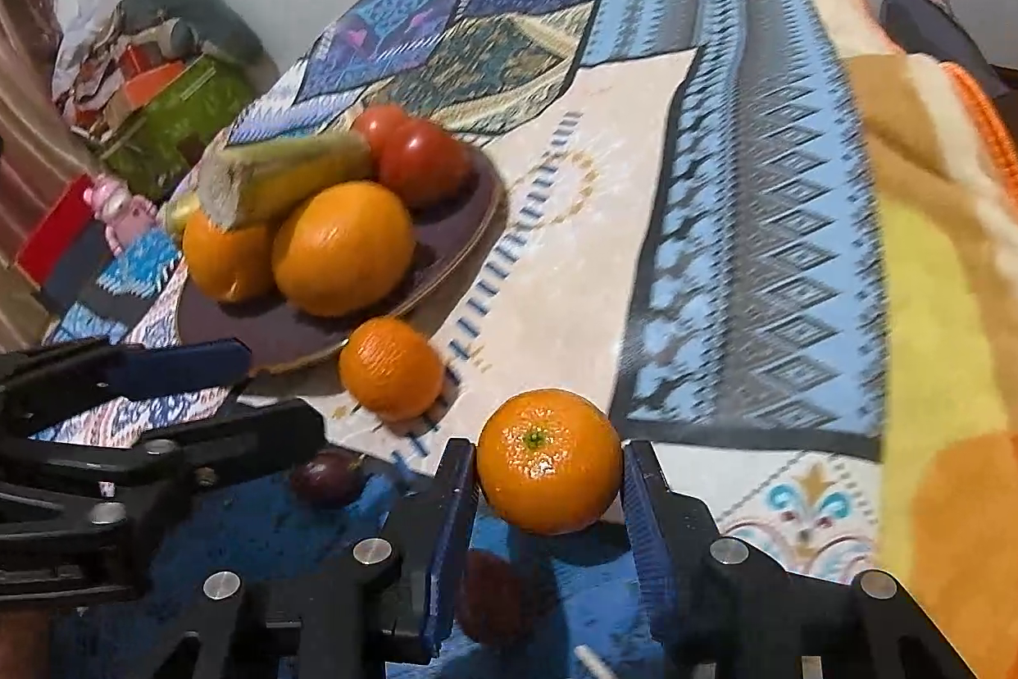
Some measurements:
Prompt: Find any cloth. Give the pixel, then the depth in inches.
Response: 724,201, 7 inches

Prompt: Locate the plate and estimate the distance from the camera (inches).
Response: 297,328, 9 inches

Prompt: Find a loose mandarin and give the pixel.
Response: 392,369

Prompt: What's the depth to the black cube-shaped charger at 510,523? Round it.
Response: I don't see a black cube-shaped charger.

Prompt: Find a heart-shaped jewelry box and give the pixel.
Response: This image doesn't seem to have a heart-shaped jewelry box in it.

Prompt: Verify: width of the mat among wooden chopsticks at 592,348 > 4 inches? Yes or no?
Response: I don't see any mat among wooden chopsticks in this image.

